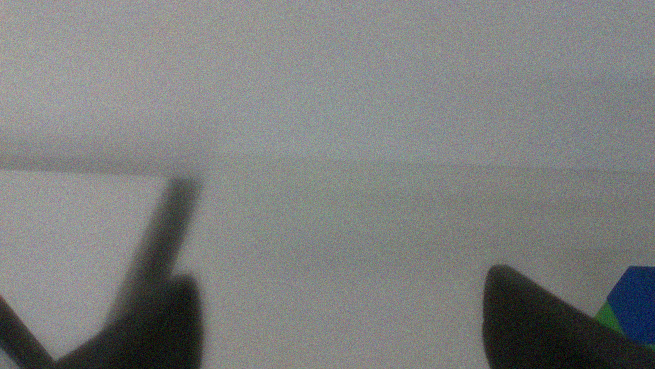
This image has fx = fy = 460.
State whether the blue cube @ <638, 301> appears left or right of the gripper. right
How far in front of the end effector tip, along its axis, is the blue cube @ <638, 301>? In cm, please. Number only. 24.5
